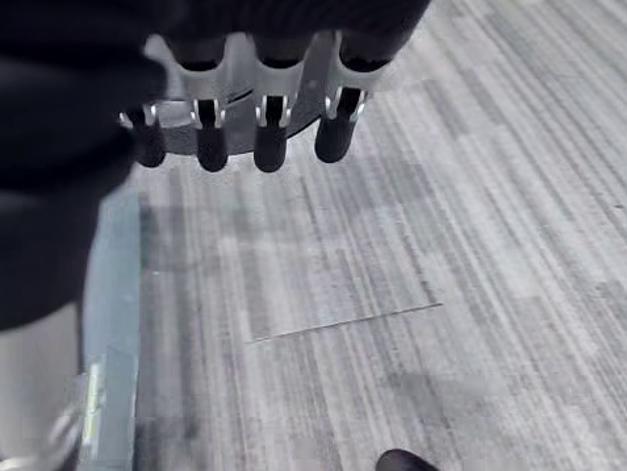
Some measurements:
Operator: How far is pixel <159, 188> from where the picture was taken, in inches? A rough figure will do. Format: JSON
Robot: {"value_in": 29}
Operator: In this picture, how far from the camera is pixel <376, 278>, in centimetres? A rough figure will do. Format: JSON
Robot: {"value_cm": 60}
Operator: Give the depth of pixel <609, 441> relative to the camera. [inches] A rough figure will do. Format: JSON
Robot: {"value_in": 19}
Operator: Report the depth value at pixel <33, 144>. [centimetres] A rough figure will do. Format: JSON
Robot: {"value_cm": 6}
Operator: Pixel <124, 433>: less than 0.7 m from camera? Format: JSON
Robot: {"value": true}
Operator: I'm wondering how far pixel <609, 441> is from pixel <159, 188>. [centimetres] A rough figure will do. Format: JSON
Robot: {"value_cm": 72}
